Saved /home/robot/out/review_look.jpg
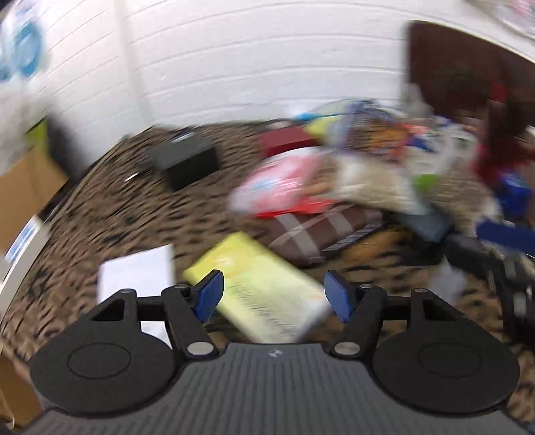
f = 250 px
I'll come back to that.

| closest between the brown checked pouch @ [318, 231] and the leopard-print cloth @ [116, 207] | the brown checked pouch |
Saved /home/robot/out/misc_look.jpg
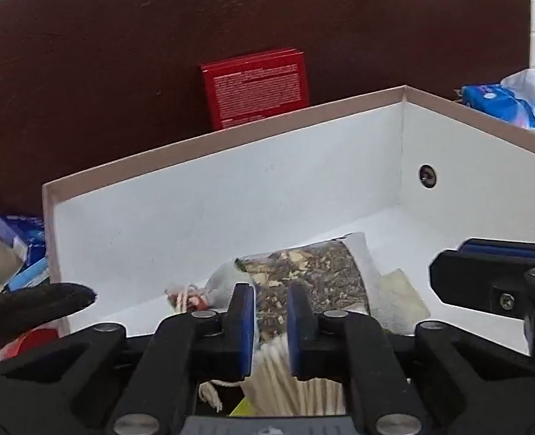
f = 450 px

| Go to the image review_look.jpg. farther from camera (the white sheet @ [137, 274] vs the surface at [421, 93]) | the surface at [421, 93] |
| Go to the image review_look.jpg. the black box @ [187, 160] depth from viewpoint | 29 centimeters |
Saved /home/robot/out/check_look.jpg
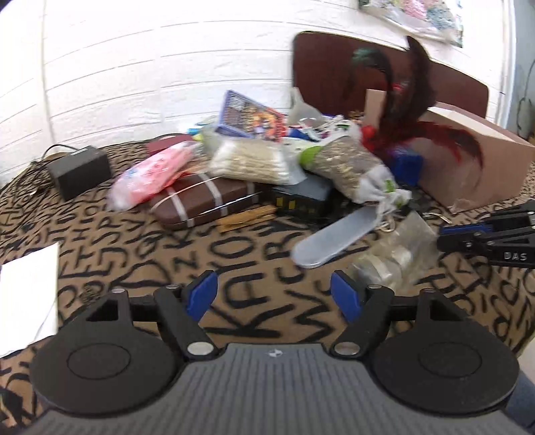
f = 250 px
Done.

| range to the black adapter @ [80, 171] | 22 centimeters |
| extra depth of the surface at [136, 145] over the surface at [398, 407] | 33 centimeters |
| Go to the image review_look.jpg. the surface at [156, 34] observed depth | 32 centimeters |
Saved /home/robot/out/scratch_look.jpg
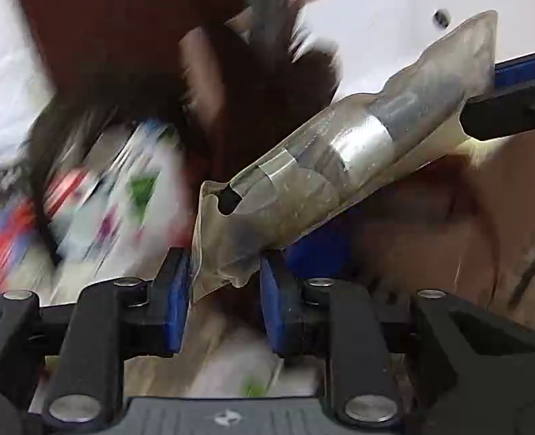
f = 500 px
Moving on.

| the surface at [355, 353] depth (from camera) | 8 centimeters |
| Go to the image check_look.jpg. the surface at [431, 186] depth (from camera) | 24 centimeters |
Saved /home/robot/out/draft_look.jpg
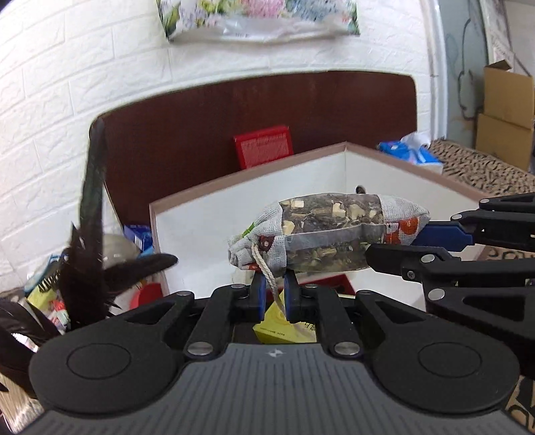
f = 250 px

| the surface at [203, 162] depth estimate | 36 centimeters |
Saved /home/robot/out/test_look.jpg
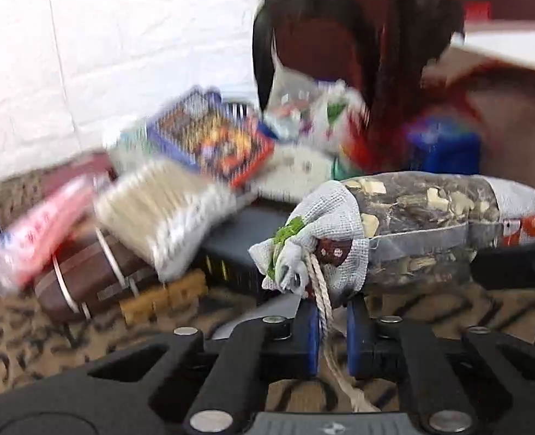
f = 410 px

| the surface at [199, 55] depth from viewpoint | 47 centimeters |
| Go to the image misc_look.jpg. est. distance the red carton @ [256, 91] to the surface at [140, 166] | 17 centimeters |
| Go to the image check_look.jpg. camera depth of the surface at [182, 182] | 19 centimeters |
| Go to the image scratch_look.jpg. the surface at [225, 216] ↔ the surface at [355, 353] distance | 6 centimeters |
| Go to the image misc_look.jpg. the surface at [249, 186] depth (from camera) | 30 centimeters |
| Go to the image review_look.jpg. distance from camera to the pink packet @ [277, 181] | 22 centimeters |
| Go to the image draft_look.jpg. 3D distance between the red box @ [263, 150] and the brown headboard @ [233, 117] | 7 centimeters |
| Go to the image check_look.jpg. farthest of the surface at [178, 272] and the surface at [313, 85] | the surface at [313, 85] |
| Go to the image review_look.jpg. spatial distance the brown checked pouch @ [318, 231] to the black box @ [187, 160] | 19 centimeters |
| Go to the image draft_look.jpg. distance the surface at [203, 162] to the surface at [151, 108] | 12 centimeters |
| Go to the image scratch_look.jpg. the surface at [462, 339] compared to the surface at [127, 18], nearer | the surface at [462, 339] |
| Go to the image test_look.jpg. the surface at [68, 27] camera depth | 41 centimeters |
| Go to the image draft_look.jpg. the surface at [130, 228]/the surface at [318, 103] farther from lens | the surface at [318, 103] |
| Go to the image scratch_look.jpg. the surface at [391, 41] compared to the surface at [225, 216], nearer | the surface at [225, 216] |
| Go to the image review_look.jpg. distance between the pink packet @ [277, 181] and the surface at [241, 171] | 11 centimeters |
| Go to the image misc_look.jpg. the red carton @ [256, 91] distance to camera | 40 centimeters |
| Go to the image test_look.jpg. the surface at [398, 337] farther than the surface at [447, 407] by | 3 centimeters |
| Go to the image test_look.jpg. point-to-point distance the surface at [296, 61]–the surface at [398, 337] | 44 centimeters |
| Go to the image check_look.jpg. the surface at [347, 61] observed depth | 42 centimeters |
